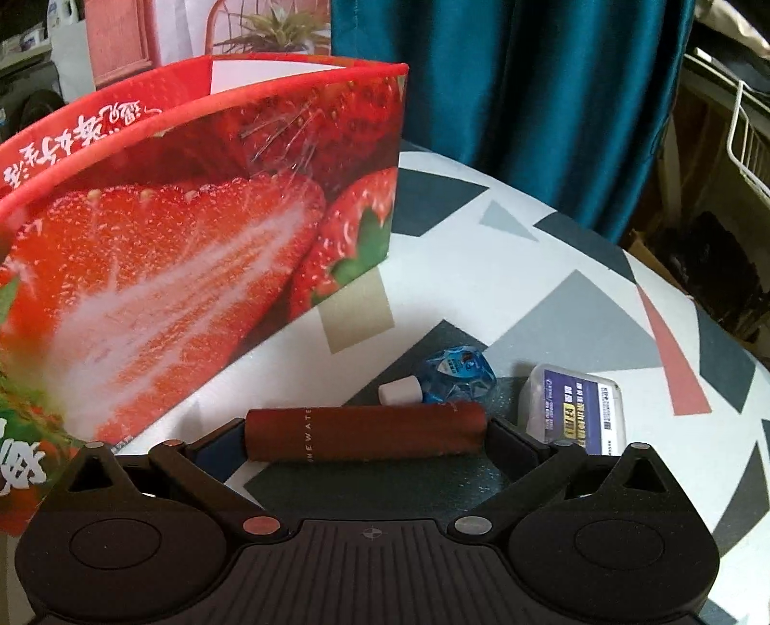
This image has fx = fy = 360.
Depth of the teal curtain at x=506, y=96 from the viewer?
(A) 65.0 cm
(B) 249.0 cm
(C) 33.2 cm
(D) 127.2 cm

C

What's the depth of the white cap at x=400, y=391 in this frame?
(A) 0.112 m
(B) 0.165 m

B

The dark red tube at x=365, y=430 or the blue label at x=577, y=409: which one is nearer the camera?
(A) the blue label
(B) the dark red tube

B

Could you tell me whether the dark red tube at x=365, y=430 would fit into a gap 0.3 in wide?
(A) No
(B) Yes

A

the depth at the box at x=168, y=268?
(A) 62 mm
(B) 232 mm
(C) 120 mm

C

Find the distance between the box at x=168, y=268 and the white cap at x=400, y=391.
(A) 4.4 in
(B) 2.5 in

A

